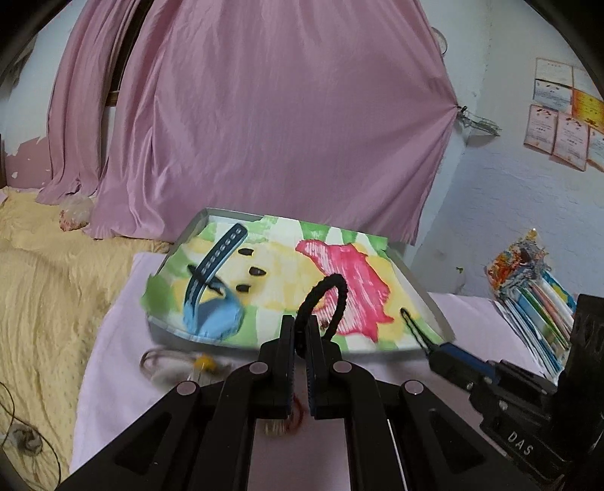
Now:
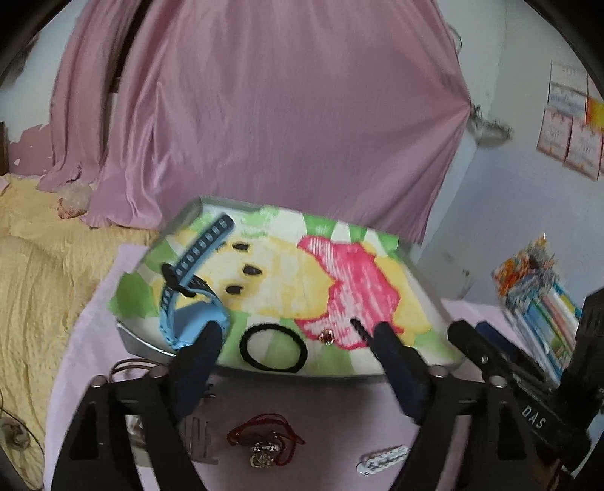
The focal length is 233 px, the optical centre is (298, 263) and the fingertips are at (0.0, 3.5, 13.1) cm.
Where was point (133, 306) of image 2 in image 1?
[160, 303]
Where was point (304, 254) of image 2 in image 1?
[301, 256]
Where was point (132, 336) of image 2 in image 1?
[161, 328]
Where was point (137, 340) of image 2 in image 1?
[165, 331]
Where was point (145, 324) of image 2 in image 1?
[169, 318]
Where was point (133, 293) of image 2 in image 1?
[159, 292]
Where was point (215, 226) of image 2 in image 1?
[232, 233]
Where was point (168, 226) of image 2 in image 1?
[182, 235]
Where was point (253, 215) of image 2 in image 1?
[254, 224]
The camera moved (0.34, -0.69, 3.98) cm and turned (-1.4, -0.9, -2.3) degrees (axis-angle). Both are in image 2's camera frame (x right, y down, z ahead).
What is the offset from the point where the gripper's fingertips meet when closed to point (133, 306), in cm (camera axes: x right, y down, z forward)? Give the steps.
Match in image 1: (160, 303)
Lens distortion: too large to triangulate
Depth by eye ≈ 14.5 cm
Right of the camera ≈ -12.8 cm
Down from the camera ≈ 3.3 cm
From the fingertips = (right, down, depth) − fingertips = (-12.8, 3.3, 14.5) − (0.0, 3.5, 13.1) = (-12.8, -0.2, 1.4) cm
Between the fingers? no
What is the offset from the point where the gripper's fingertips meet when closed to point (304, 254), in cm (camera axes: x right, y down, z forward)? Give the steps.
Match in image 1: (301, 256)
Lens distortion: small
Corrected for the turn = (301, 256) rotated by (1.4, 0.9, 2.3) degrees = (305, 250)
Parallax in y = 250 − 254 = -4 px, too small to triangulate
Depth by eye ≈ 32.5 cm
Right of the camera = (x − centre x) × depth ÷ focal length = (304 − 298) × 32.5 ÷ 233 = 0.8 cm
Down from the camera = (y − centre y) × depth ÷ focal length = (254 − 263) × 32.5 ÷ 233 = -1.3 cm
From the fingertips = (right, down, depth) − fingertips = (0.8, -1.3, 32.5) − (0.0, 3.5, 13.1) = (0.8, -4.8, 19.4) cm
Between the fingers? no
